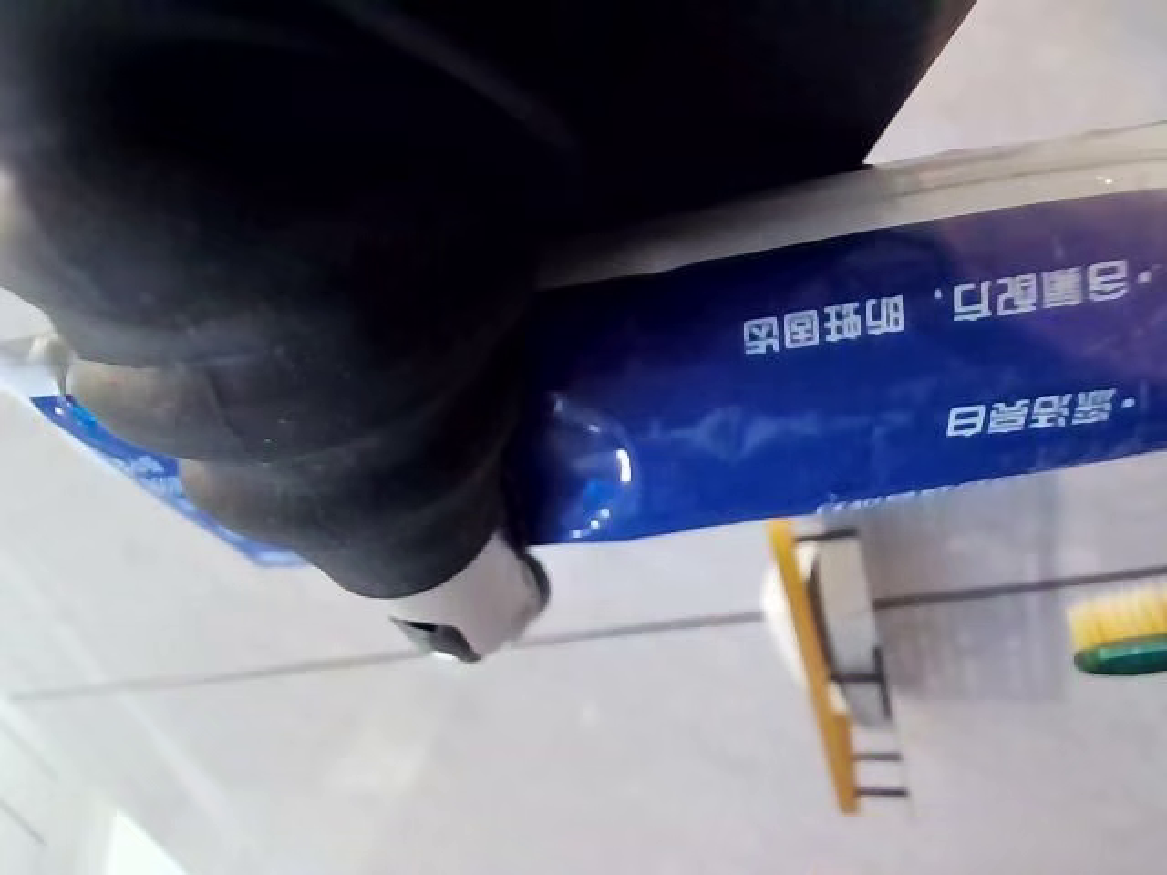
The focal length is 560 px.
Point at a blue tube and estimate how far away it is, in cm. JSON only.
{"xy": [857, 391], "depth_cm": 8.2}
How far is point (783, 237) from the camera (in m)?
0.078
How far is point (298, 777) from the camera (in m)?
0.763
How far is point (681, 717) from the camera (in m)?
0.589
